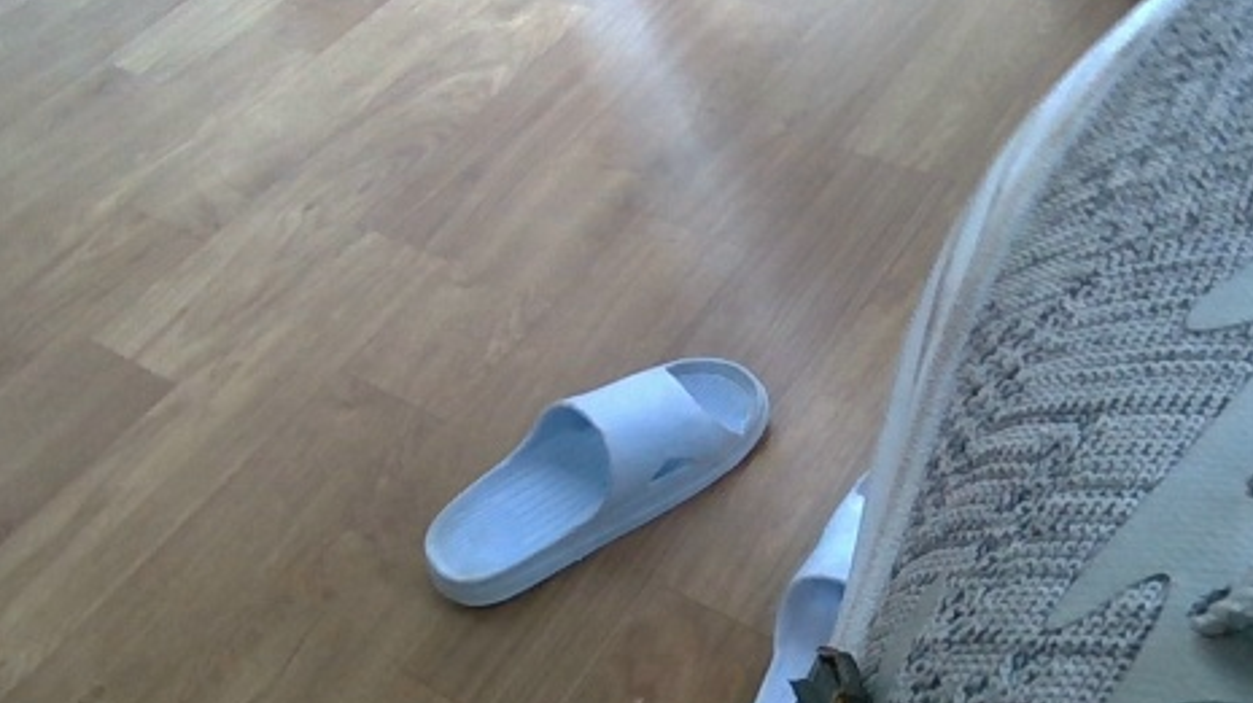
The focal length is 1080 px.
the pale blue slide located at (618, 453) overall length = 228 mm.
